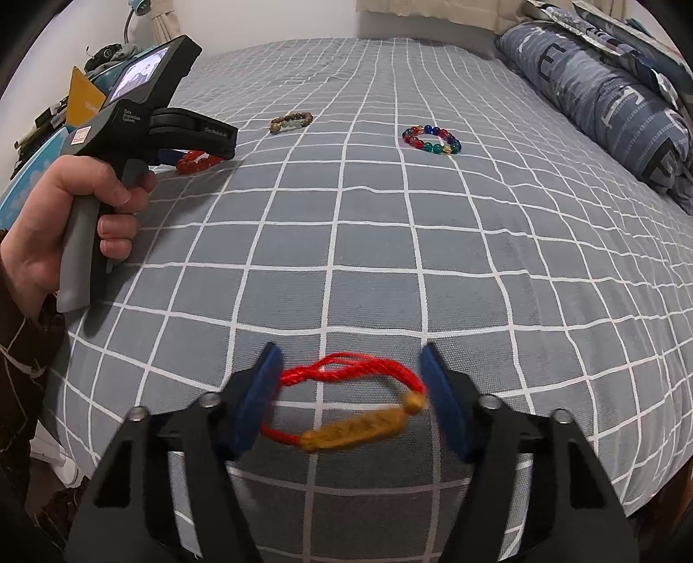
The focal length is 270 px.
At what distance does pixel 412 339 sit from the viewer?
0.395ft

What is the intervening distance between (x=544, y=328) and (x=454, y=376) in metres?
0.082

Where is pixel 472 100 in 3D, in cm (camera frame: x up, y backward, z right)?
(36.6, -40.6, 24.0)

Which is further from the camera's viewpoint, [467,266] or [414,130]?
[414,130]

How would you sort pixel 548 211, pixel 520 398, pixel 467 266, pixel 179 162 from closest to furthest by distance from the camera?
1. pixel 520 398
2. pixel 467 266
3. pixel 548 211
4. pixel 179 162

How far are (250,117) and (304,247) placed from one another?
294mm

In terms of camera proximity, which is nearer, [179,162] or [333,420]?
[333,420]

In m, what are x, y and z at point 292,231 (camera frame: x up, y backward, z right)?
(0.033, -0.164, -0.039)

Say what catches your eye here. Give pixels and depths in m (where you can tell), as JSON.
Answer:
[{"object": "gold charm", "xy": [351, 433], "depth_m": 0.088}, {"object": "red cord bracelet", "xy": [360, 360]}, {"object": "red beads", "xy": [197, 163], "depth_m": 0.220}]

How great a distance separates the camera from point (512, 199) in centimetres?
18.8

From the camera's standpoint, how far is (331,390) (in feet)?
0.345

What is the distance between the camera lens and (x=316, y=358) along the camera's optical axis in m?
0.115

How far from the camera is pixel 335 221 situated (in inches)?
6.65

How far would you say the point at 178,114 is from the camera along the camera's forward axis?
0.128 m

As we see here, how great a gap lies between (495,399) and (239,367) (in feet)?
0.353

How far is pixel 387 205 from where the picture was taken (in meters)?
0.177

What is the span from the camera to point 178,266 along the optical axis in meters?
0.152

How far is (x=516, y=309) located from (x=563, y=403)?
6.1cm
